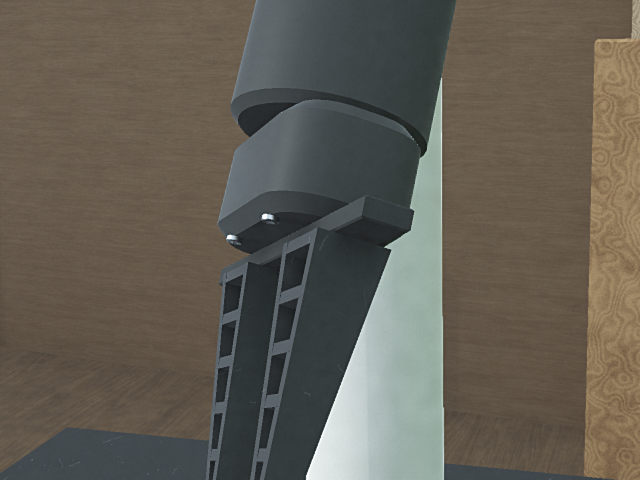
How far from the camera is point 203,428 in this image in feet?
13.01

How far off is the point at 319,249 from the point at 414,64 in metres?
0.07

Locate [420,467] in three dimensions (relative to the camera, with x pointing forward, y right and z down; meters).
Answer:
(0.642, 0.054, 0.121)

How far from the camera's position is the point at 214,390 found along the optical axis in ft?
1.20

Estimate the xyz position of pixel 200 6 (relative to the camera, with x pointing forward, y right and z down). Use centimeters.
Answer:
(423.7, -42.0, -82.1)

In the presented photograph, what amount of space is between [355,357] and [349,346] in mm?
310

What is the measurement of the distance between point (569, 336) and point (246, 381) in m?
3.60

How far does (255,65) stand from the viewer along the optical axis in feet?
1.12

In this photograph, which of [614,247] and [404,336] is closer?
[404,336]

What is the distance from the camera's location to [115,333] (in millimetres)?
4678

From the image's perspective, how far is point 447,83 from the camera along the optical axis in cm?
387.7

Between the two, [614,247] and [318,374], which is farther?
[614,247]

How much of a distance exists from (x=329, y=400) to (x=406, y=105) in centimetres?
8.7

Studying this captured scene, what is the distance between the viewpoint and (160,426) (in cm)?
399.1

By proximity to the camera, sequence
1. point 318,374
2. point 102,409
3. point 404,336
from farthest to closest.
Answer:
point 102,409 > point 404,336 > point 318,374

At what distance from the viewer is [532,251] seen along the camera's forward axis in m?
3.85

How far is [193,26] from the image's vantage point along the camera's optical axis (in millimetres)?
4265

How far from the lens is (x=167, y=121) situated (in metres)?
4.39

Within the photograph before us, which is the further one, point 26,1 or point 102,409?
point 26,1

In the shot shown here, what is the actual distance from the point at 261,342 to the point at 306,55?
86mm

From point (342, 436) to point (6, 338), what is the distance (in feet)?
14.79

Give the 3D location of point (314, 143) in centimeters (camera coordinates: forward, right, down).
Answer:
(31.8, -0.1, -2.5)

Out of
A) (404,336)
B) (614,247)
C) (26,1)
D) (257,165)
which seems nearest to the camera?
(257,165)
